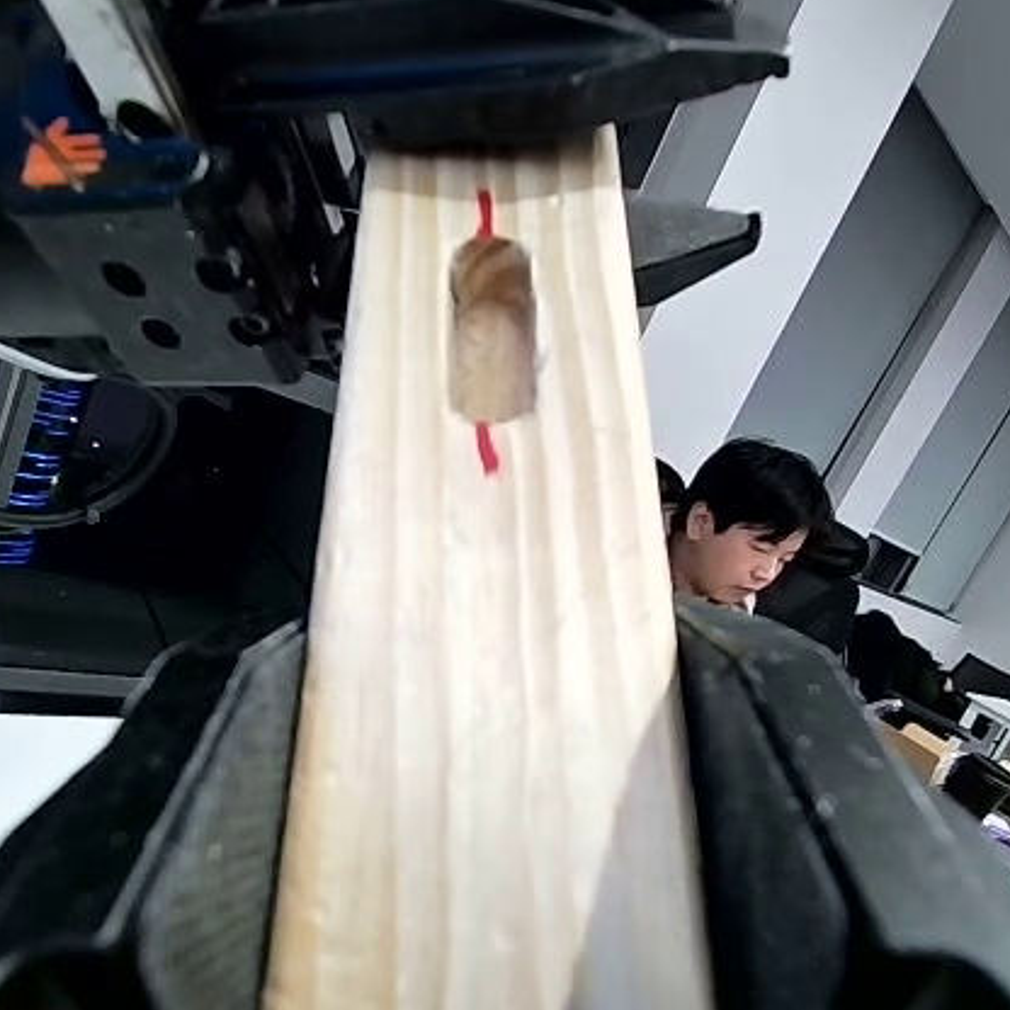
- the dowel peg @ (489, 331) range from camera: 9.7 centimeters
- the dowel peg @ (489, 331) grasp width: 1.1 centimeters
